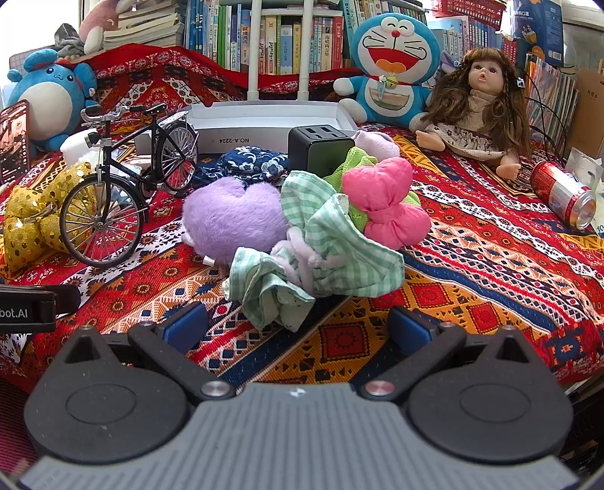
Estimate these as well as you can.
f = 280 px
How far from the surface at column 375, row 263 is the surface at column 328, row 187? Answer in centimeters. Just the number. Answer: 4.6
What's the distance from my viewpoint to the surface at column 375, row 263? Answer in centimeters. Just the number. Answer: 13.3
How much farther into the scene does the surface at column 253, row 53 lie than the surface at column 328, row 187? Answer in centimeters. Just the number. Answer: 34.7
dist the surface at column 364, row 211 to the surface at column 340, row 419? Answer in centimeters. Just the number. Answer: 14.1
